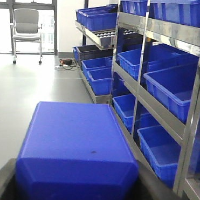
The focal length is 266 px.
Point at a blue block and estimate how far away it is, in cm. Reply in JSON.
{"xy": [76, 147], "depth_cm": 10.8}
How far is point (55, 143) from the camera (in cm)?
11.0
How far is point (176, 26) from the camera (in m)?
1.237
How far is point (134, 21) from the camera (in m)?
1.817
